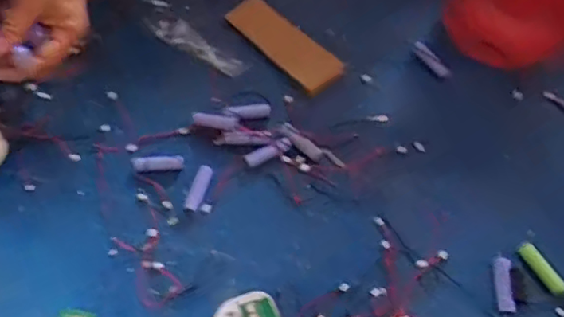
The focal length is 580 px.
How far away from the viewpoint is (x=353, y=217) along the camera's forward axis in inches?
22.83

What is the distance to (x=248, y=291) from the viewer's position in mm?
540

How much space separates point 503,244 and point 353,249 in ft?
0.457

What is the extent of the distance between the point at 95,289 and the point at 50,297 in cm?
4.3

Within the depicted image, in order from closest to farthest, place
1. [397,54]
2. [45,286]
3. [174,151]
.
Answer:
[45,286], [174,151], [397,54]

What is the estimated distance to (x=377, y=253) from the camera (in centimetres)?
56.8

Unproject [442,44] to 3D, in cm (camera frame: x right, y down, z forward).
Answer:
(18.1, -13.0, 69.0)

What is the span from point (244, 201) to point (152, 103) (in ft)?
0.510

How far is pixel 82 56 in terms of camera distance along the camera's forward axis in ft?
2.134

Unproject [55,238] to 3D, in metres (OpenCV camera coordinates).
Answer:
(-0.227, 0.080, 0.559)

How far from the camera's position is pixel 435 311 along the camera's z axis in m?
0.548

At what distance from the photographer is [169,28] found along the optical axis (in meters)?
0.672

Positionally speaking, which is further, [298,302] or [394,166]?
[394,166]

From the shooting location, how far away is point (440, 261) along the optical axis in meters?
0.562

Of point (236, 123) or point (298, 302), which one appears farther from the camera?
point (236, 123)

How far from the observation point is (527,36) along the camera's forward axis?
69.4 cm

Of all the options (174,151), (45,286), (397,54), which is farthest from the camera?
(397,54)

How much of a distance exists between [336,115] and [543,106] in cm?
22.8

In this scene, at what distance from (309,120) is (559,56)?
0.290 m

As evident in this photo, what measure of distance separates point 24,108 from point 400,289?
0.440 m

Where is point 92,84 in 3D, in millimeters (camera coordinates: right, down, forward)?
(-213, -83, 635)

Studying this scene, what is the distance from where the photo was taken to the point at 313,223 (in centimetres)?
57.5

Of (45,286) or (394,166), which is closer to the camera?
(45,286)
